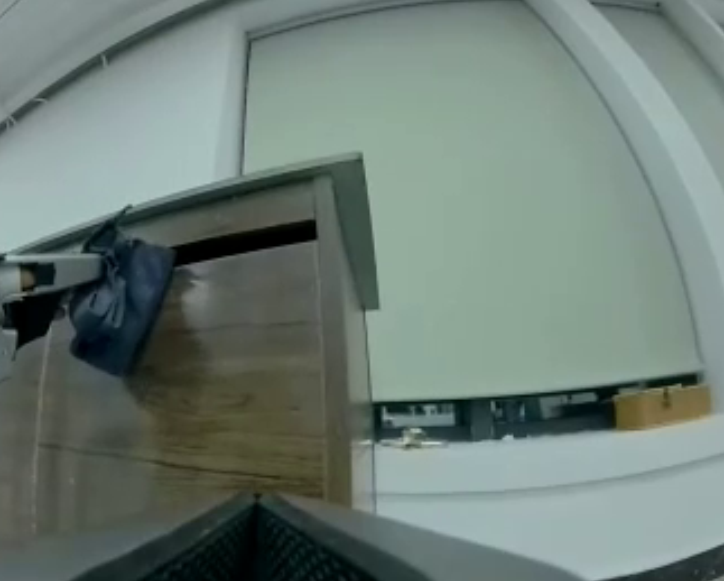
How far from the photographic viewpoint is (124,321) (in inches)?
10.16

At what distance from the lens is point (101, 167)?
117.7 cm

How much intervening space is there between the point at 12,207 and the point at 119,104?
85.3 cm

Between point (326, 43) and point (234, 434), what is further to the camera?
point (326, 43)

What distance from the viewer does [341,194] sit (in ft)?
1.194

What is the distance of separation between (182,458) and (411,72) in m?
1.624

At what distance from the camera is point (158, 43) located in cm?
152.3

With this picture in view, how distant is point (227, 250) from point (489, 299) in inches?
34.52

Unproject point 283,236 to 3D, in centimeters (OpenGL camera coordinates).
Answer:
(-7.5, 5.4, -32.4)

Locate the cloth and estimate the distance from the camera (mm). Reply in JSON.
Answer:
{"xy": [126, 303], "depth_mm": 264}

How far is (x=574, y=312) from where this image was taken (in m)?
0.995

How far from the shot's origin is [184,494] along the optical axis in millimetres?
234

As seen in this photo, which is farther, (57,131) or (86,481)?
(57,131)

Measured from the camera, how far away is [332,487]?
231 mm

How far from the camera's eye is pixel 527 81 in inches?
51.95

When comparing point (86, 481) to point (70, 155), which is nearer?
point (86, 481)

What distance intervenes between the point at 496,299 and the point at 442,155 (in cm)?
54.6

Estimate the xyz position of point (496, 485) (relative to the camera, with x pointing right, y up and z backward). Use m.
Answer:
(0.377, -0.494, -0.811)
